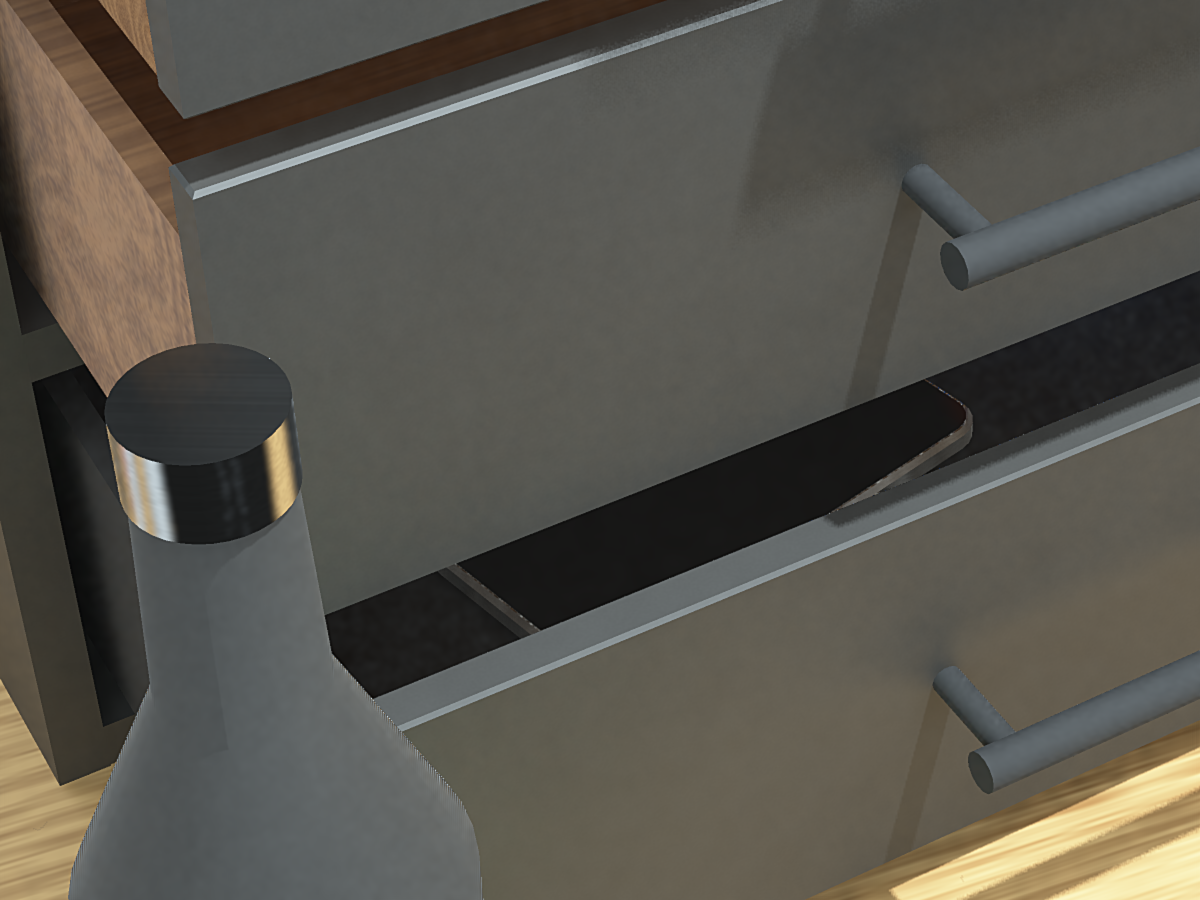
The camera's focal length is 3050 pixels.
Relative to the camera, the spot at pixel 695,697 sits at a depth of 70.4 cm.
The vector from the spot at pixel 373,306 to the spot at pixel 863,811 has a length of 22.1 cm.
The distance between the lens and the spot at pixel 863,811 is 76.3 cm.
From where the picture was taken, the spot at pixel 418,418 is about 63.9 cm away.
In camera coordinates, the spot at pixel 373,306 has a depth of 61.5 cm.
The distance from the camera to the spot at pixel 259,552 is 49.4 cm.
